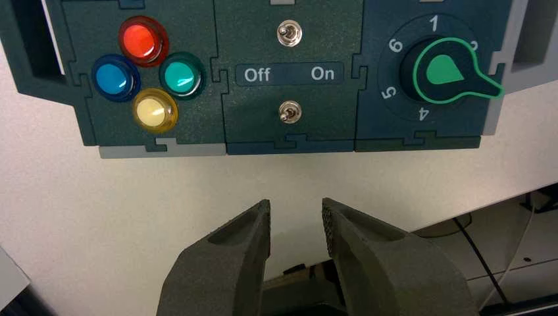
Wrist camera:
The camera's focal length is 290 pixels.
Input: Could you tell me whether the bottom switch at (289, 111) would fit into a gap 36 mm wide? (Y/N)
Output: Y
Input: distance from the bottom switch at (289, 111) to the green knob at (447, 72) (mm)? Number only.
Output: 107
